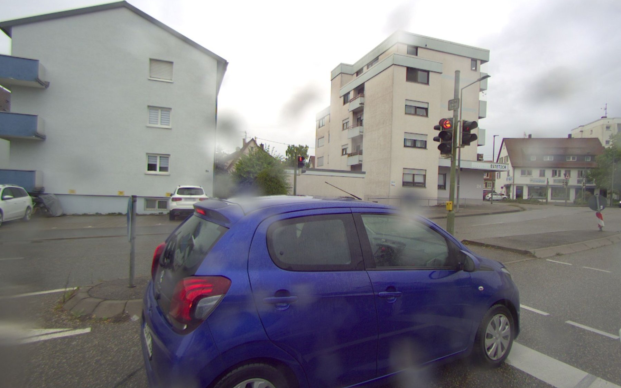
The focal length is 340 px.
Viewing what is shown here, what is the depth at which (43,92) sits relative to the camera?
1768 cm

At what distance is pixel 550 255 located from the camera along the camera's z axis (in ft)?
26.4

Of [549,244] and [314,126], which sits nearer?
[549,244]

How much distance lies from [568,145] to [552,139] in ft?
10.1

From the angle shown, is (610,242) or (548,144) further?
(548,144)

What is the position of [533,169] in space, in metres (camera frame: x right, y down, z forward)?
(44.03, -4.60, 67.74)

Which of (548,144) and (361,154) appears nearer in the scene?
(361,154)

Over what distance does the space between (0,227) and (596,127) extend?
9065 centimetres

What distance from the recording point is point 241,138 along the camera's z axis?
224 feet

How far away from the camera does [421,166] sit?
30519 millimetres

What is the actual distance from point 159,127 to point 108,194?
4567 millimetres

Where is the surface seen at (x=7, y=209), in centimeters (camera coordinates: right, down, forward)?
(-1106, 55, 1231)

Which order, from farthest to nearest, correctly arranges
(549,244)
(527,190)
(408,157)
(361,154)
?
1. (527,190)
2. (361,154)
3. (408,157)
4. (549,244)

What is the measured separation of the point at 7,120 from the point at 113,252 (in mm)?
7872

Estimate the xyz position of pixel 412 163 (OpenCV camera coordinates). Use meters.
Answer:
(9.02, -2.61, 30.18)

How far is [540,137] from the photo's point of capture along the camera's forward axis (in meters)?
71.6

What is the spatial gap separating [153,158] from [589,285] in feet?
70.1

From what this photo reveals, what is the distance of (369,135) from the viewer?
3260 cm

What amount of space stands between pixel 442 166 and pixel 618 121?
60.7 m

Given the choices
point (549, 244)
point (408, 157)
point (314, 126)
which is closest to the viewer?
point (549, 244)

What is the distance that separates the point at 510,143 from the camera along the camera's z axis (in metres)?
71.6

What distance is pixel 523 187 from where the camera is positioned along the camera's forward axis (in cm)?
6805

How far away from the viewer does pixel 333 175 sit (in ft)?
66.9
